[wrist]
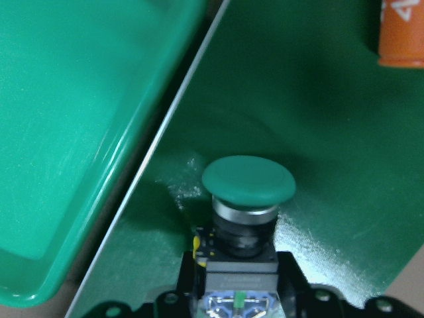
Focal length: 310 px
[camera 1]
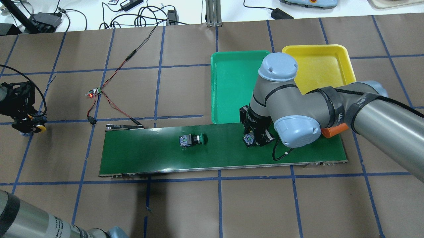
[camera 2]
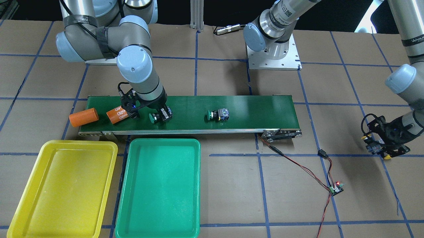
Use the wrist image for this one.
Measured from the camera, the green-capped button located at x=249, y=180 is 0.134 meters away.
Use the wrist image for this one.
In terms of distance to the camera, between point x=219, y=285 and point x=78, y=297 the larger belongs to point x=78, y=297.
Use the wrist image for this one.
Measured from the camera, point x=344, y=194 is 0.153 meters away.
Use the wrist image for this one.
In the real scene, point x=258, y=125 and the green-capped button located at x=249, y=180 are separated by 0.026 meters, point to point.
